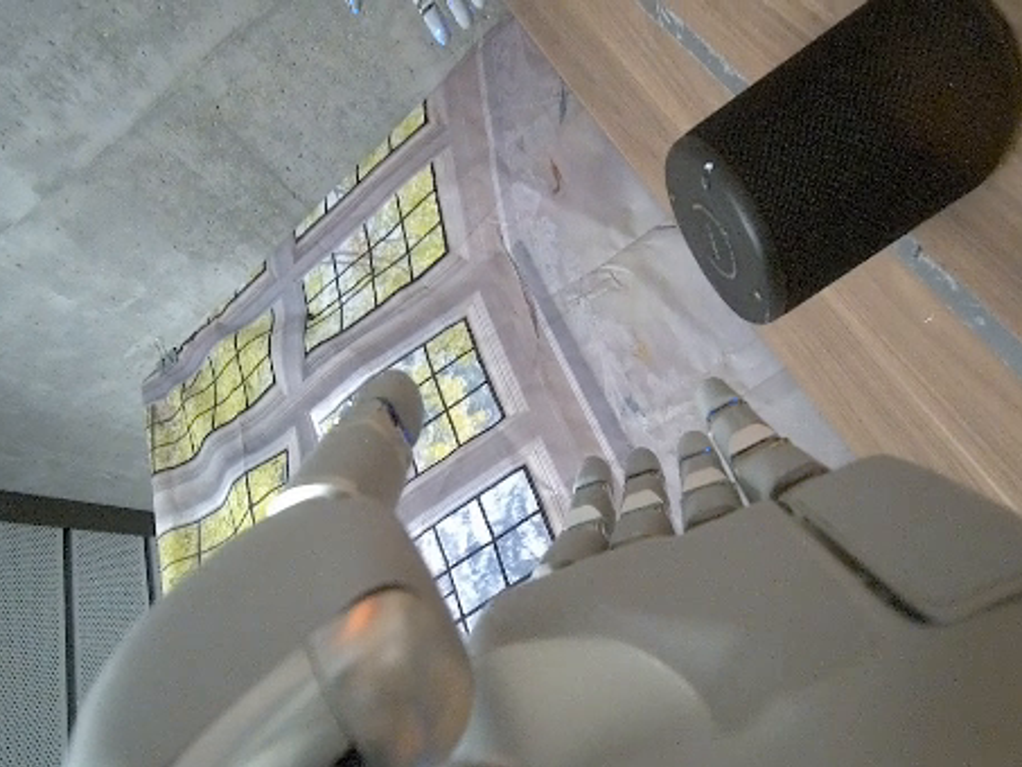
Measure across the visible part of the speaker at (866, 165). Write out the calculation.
Physical size ≈ 7.4 cm
Edge pixels: (794, 55), (911, 232)
Apparent size = √((911 - 794)² + (232 - 55)²) = 212 px
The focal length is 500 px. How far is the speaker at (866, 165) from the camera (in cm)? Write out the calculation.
Distance from the camera = focal length · physical size / apparent size = 500 · 7.4 / 212 = 17.5 cm
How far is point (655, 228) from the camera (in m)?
0.626
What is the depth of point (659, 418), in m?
0.547
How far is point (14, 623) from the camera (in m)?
1.099
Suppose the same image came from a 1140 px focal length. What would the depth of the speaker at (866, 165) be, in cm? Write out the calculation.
Distance from the camera = focal length · physical size / apparent size = 1140 · 7.4 / 212 = 39.8 cm
